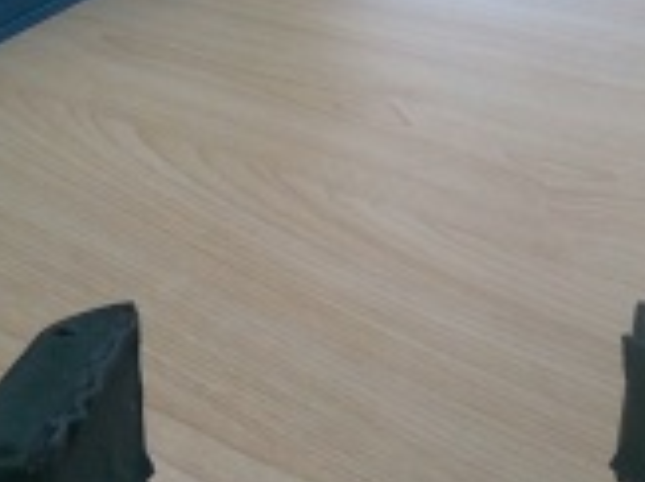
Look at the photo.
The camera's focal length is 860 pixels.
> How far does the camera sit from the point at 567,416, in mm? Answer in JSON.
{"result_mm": 200}
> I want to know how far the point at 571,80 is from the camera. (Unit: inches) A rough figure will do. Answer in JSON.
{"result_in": 13}
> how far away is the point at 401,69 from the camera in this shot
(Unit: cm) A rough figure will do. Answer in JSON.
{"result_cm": 35}
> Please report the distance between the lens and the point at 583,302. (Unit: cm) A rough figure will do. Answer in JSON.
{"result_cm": 23}
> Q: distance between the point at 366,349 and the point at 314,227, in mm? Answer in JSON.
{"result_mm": 57}
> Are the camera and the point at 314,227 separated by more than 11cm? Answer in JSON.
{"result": true}
